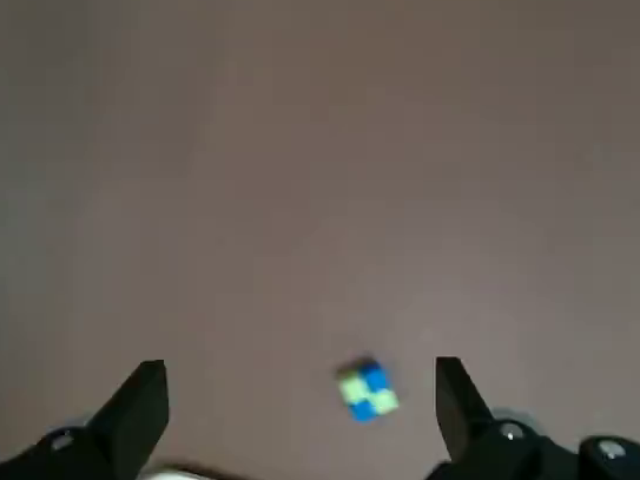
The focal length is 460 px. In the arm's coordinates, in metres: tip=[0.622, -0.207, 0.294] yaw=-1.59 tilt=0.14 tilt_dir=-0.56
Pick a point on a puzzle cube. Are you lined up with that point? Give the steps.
Puzzle cube: pixel (369, 396)
Going straight down, the gripper lands at: (302, 257)
Offset right in the picture ≈ 0.063 m
Offset up in the picture ≈ -0.132 m
Picture right, in the arm's axes = (cos(yaw), sin(yaw)) = (cos(-1.59), sin(-1.59)) = (-0.019, -1.000)
Picture up, in the arm's axes = (-sin(yaw), cos(yaw)) = (1.000, -0.019)
Move = offset right · picture right + offset up · picture up = 0.063 · (-0.019, -1.000) + (-0.132) · (1.000, -0.019) = (-0.133, -0.060) m
Target = tip + move = (0.622, -0.207) + (-0.133, -0.060) = (0.489, -0.267) m
Distance to move = √((-0.133)² + (-0.060)²) = 0.146 m
Lined up (within 0.02 m)? 0.146 ≥ 0.02, so no
